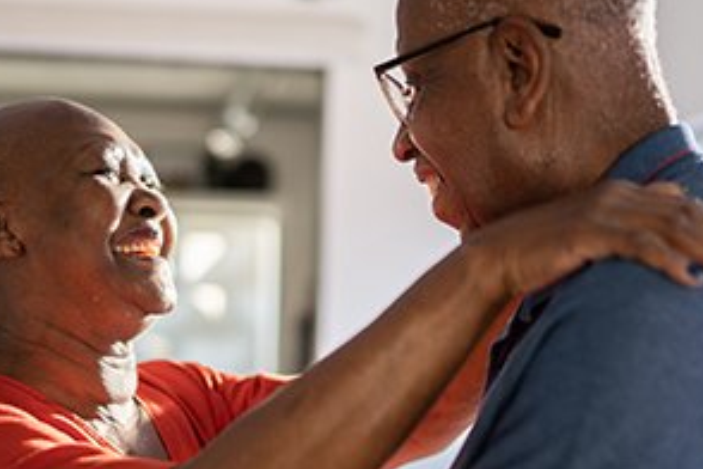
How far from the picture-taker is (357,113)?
580 centimetres

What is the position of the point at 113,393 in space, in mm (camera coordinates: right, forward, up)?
(-292, 1587, -195)

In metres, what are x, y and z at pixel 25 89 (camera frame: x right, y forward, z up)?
(-2.34, 9.35, 1.03)

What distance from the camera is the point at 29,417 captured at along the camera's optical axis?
1.31m

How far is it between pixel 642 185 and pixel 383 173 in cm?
473

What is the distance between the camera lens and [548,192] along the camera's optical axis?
1164 mm

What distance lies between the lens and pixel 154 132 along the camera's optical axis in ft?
34.0

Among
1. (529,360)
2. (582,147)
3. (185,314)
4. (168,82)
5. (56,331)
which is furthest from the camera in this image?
(168,82)

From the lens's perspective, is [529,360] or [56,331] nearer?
[529,360]

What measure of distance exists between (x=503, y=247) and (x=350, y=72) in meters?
4.78

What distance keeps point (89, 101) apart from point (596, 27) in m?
9.04

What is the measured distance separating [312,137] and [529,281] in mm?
9649

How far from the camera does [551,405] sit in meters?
0.91

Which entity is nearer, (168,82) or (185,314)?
(185,314)

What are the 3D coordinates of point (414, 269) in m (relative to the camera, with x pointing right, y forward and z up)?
(0.28, 5.81, -0.15)

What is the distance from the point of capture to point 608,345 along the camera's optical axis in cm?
91

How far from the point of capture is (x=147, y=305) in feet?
5.23

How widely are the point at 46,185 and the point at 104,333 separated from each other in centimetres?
19

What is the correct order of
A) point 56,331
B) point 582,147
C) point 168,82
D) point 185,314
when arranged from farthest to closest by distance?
1. point 168,82
2. point 185,314
3. point 56,331
4. point 582,147

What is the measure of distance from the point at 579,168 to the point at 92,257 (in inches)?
26.1

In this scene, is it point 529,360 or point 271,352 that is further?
point 271,352

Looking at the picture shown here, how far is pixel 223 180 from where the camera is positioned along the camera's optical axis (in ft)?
30.5

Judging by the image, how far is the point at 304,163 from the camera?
1060 cm
